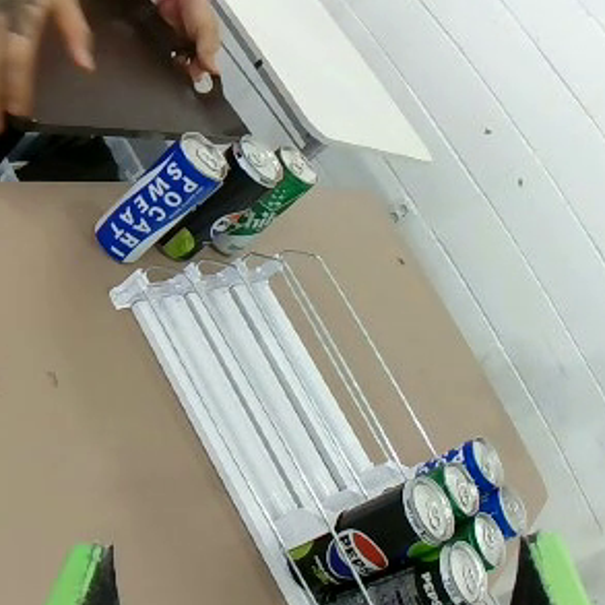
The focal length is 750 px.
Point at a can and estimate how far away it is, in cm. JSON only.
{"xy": [190, 170], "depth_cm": 61.8}
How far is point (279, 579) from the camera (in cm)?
60.4
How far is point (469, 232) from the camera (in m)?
2.019
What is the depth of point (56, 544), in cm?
48.3
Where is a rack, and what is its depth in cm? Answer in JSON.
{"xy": [273, 395], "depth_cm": 72.0}
